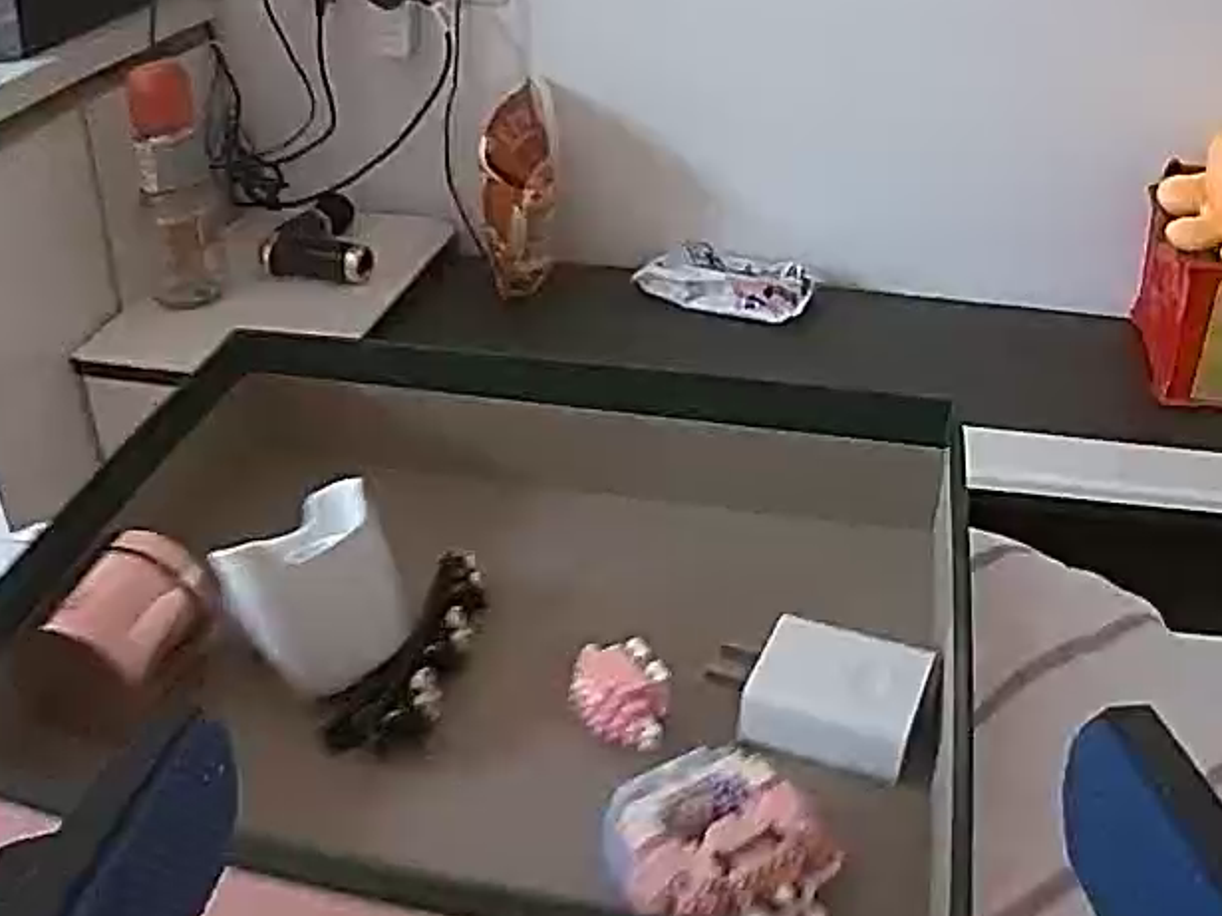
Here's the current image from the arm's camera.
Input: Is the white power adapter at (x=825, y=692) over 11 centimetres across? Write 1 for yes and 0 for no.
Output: 0
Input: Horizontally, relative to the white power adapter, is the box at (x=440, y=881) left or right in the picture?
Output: left
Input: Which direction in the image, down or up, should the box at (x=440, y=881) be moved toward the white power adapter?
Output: up
